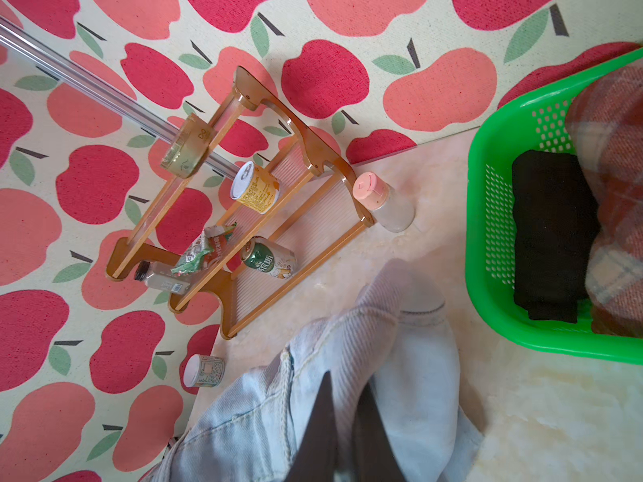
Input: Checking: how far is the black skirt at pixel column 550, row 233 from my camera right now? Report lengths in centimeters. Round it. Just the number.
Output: 26
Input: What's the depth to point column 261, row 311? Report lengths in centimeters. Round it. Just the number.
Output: 68
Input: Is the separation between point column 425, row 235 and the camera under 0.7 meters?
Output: yes
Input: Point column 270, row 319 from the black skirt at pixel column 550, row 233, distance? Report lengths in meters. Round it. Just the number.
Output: 0.56
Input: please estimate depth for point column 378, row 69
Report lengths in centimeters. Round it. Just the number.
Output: 44
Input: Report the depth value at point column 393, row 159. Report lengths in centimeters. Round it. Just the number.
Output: 56
